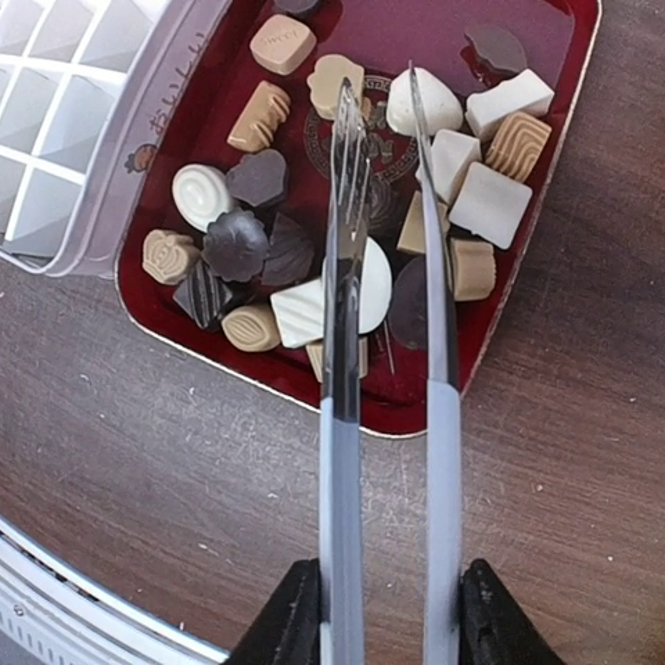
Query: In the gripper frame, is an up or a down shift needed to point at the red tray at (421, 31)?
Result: It's up.
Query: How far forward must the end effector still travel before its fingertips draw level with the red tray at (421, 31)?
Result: That'd be 17.0 cm.
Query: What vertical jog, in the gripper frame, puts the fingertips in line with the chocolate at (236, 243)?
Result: You'd move 4.5 cm up.
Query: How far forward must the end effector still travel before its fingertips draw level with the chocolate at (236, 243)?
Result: That'd be 12.2 cm.
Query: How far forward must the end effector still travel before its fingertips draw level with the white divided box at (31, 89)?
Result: That'd be 14.2 cm.
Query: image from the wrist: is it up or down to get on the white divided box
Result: Go up to aim at the white divided box.
